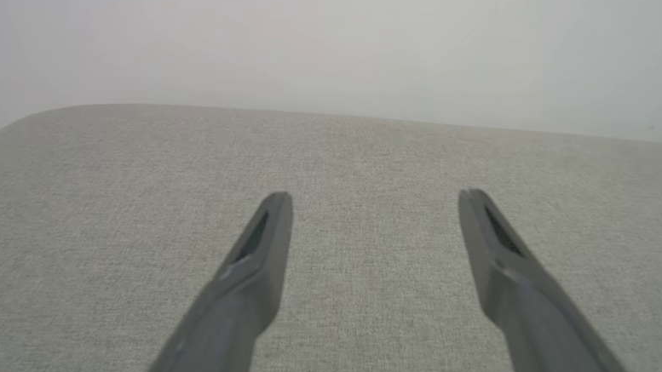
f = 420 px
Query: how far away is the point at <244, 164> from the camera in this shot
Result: Approximately 37.7 centimetres
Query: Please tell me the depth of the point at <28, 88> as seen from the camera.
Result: Approximately 63.4 centimetres
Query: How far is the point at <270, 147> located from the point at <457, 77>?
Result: Approximately 36.8 centimetres
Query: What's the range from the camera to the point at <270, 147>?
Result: Approximately 40.6 centimetres
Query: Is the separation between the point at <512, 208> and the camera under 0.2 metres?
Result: No
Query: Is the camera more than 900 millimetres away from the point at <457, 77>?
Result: No
